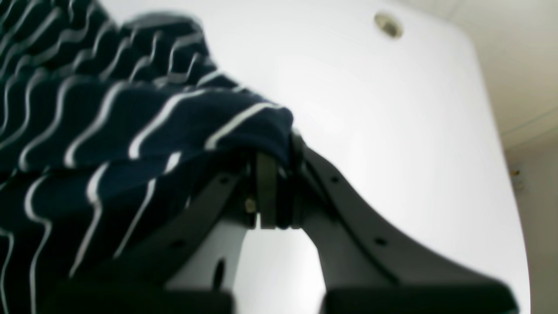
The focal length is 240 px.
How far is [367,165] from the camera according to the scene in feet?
1.044

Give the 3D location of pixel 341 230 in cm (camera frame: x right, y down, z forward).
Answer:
(1.7, 2.0, 6.6)

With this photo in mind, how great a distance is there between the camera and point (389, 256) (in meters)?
0.053

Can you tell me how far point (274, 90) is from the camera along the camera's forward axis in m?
0.318

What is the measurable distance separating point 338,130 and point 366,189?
0.087 m

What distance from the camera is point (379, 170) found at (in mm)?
321

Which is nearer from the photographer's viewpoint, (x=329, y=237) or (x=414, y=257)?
(x=414, y=257)

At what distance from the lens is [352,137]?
0.329 m

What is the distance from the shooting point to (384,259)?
5.2 centimetres

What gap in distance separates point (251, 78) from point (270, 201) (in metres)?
0.250

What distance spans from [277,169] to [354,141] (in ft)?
0.832

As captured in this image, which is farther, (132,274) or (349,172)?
(349,172)

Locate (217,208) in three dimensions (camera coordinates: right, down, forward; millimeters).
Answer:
(-19, 15, 71)

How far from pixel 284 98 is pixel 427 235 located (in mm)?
255

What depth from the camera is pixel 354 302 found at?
0.119 ft

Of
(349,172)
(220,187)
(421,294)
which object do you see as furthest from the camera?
(349,172)

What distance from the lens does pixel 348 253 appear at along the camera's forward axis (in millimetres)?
63
